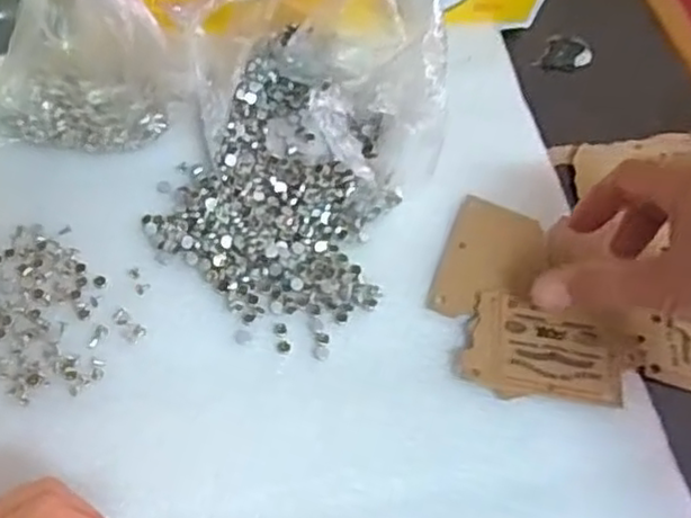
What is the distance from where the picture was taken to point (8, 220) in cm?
36.1

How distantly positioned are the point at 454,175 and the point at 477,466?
16.4 cm

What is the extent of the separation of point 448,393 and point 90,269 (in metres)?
0.187

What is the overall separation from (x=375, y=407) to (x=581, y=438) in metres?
0.099

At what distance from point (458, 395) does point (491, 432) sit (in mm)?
23

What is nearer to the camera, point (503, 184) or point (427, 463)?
point (427, 463)

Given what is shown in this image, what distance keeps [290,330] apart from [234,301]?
32 mm

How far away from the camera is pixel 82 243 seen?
0.362 m

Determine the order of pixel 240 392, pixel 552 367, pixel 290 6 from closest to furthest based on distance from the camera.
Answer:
1. pixel 240 392
2. pixel 552 367
3. pixel 290 6

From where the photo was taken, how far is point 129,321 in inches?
13.60

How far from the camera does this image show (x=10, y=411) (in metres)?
0.306

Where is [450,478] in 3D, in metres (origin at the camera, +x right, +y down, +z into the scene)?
(0.047, 0.103, 0.349)

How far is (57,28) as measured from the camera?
14.37 inches

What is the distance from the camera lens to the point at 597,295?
1.222 ft

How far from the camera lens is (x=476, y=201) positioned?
0.433 m

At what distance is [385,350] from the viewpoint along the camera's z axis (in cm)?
37.1

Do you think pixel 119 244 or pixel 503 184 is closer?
pixel 119 244

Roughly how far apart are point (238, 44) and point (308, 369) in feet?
0.547

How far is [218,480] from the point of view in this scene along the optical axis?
0.313 meters

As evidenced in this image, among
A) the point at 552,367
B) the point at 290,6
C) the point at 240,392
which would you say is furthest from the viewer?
the point at 290,6

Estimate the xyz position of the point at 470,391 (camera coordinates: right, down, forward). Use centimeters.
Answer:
(5.8, 6.6, 37.2)

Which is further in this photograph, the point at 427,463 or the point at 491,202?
the point at 491,202

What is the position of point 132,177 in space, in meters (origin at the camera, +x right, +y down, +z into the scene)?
(-0.117, -0.045, 0.391)
